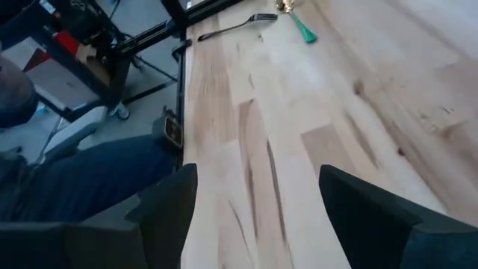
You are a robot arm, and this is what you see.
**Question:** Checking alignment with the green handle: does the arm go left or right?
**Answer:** right

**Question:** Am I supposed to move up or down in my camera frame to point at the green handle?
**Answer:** up

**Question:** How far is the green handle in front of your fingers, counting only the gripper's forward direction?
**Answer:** 38.3 cm

